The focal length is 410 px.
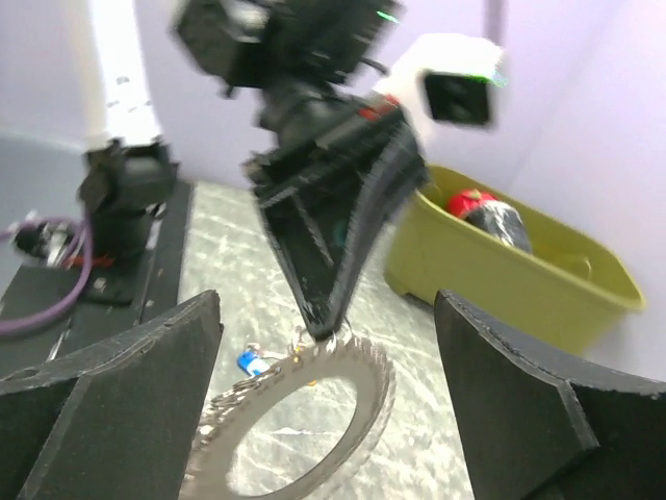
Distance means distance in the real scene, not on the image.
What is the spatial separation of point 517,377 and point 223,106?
2.425ft

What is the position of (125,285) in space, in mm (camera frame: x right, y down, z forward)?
(-247, 43, 467)

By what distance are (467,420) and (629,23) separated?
950mm

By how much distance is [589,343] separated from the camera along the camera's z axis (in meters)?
0.590

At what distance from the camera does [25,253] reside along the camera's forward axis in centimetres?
45.5

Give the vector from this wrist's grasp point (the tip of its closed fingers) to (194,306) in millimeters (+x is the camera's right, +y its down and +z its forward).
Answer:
(-39, -1, -25)

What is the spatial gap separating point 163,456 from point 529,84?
0.937m

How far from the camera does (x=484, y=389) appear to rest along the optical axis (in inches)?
3.89

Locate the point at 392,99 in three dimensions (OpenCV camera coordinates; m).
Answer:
(0.028, -0.080, 0.221)

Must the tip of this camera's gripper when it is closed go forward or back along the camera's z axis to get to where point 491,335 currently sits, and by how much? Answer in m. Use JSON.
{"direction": "back", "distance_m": 0.051}

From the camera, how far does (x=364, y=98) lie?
227 mm

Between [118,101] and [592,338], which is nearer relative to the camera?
[118,101]

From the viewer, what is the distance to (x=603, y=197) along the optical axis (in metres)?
0.766

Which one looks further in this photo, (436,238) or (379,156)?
(436,238)

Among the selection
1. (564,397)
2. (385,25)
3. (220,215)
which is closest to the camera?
(564,397)

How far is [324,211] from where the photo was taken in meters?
0.235

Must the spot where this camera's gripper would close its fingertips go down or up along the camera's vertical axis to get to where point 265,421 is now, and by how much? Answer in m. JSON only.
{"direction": "down", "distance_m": 0.151}

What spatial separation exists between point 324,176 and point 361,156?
23 mm

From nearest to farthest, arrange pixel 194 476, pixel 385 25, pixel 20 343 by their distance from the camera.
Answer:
pixel 194 476, pixel 385 25, pixel 20 343

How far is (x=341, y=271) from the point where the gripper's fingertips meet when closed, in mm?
66

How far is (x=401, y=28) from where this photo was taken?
0.715 meters

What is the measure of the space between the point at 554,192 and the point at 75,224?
0.869m

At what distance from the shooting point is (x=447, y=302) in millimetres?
135

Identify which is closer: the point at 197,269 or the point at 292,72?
the point at 292,72

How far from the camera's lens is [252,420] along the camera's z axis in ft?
0.697

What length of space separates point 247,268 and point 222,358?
17.3 centimetres

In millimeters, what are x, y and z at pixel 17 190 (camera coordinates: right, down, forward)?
(-433, -77, 541)
